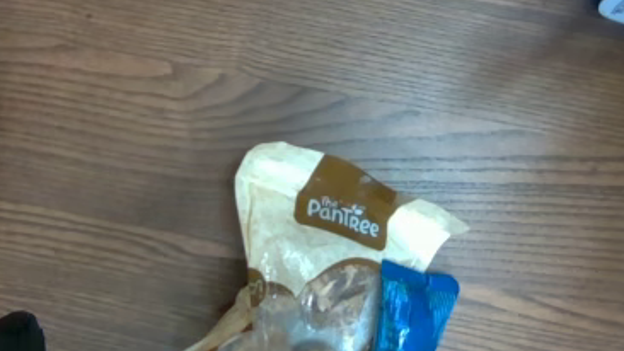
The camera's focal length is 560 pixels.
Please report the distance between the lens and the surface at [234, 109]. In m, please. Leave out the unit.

0.411

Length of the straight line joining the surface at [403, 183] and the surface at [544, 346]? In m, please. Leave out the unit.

0.159

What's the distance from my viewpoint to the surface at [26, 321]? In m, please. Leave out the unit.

0.093

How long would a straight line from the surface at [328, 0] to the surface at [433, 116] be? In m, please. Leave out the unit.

0.118

